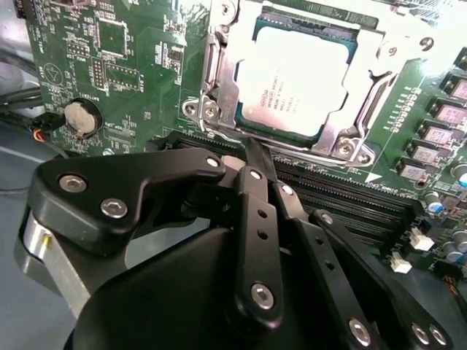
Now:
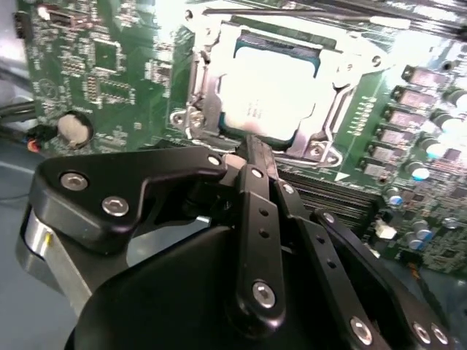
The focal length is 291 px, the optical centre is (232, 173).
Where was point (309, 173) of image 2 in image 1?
[335, 172]
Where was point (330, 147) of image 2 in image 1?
[362, 145]
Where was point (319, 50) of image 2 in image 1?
[356, 31]
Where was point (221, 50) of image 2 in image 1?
[239, 31]
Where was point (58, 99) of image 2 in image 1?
[64, 85]
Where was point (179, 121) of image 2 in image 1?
[192, 111]
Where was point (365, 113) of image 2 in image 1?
[406, 106]
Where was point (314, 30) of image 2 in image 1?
[352, 6]
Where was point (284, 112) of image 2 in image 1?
[311, 104]
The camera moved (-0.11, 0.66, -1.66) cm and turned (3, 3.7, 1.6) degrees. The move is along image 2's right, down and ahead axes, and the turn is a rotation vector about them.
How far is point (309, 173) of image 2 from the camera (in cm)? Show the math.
In image 1: (335, 172)
Lens distortion: small
With the camera's turn undone = (335, 172) rotated by (-3, -3.7, -1.6) degrees = (315, 185)
Shift in y = 185 - 173 = 12 px
Pixels from centre = 185 - 173 = 12 px
Depth = (focal length * move down - pixels from centre * move ahead) / shift = (291 * 0.66 - 12 * (-1.66)) / 12 = (192.06 - (-19.92)) / 12 = 211.98 / 12 = 17.7 cm
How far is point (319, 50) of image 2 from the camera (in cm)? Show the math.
In image 1: (356, 31)
Lens distortion: small
With the camera's turn undone = (356, 31) rotated by (-3, -3.7, -1.6) degrees = (328, 50)
Shift in x = 328 - 319 = 9 px, too small to triangulate
Depth ≈ 13.6 cm
